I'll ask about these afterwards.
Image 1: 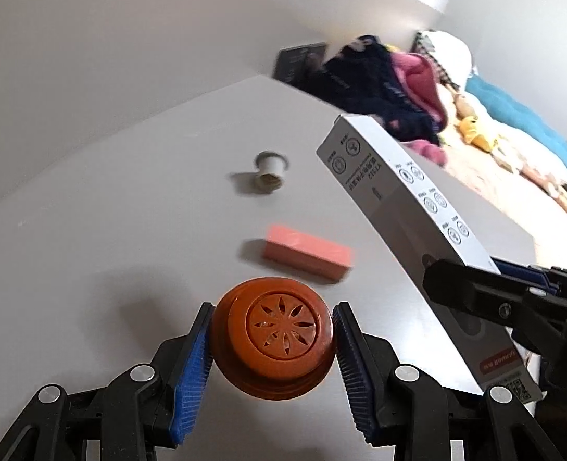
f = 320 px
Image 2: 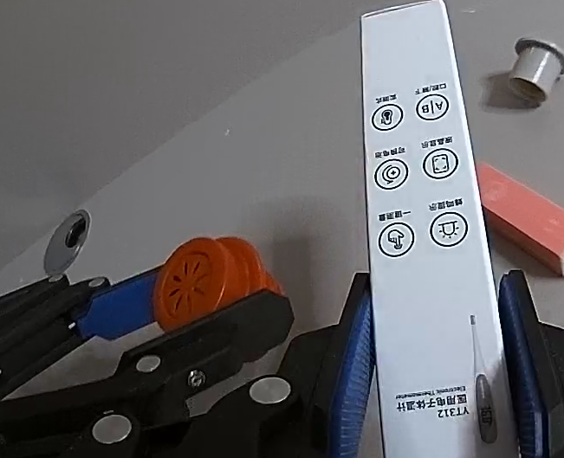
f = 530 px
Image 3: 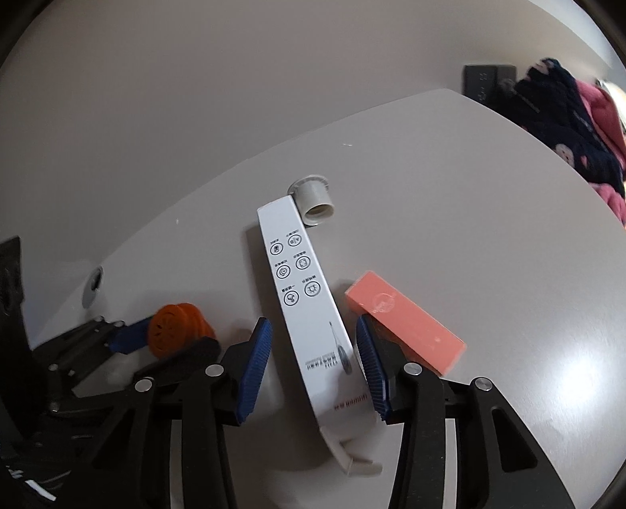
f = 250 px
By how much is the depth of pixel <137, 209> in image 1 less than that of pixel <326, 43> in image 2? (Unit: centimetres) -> 15.2cm
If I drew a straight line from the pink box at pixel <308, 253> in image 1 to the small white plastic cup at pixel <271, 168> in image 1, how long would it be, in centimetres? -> 9.5cm
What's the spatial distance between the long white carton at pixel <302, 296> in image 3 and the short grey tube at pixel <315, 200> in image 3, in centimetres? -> 7.0cm
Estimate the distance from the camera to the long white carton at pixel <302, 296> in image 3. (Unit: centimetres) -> 11.9cm
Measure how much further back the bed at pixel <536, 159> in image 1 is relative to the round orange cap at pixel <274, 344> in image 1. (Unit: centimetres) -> 110.1cm
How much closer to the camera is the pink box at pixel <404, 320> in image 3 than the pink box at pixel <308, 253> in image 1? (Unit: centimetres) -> 12.1cm
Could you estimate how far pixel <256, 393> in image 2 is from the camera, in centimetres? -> 8.8cm
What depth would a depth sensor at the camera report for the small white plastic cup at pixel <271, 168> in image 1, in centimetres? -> 28.4cm
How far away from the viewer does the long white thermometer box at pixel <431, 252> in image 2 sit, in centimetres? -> 10.8cm
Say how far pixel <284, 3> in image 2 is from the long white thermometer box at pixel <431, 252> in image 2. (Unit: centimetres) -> 31.0cm
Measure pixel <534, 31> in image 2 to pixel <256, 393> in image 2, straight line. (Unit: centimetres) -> 29.1cm
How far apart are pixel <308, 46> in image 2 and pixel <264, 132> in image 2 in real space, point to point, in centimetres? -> 8.2cm
